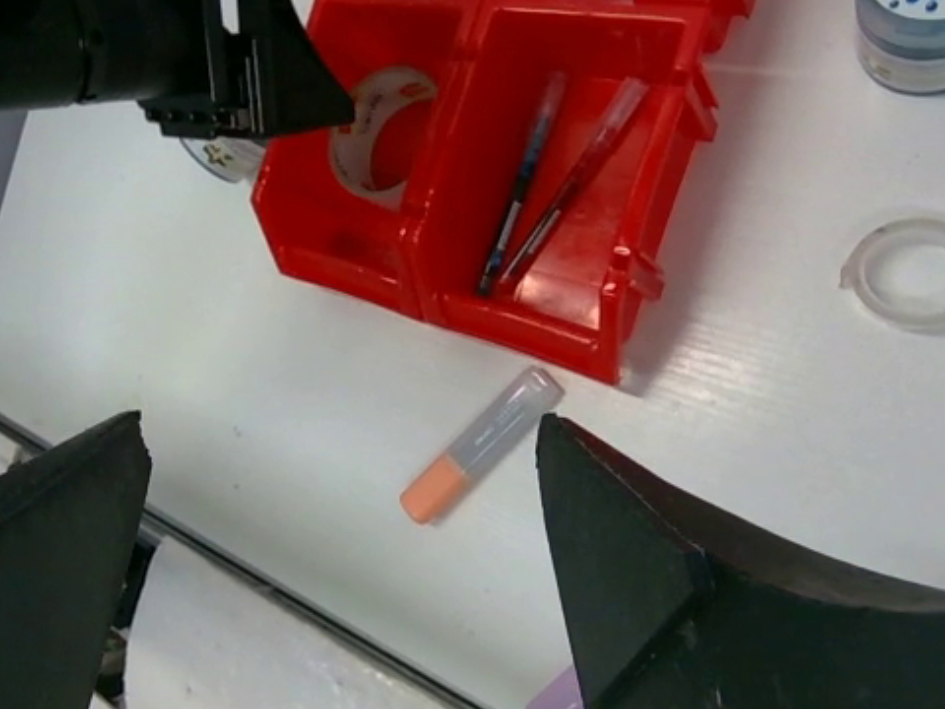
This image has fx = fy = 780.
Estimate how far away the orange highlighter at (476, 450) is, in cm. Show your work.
Physical size: about 11.7 cm
Opposite edges: (410, 517), (550, 378)
Size in the image = sqrt((550 - 410)^2 + (517 - 378)^2) = 197 px
Depth = focal length * physical size / size in the image = 780 * 11.7 / 197 = 46.3 cm
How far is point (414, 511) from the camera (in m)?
0.463
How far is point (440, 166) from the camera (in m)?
0.412
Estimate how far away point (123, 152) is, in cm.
68.5
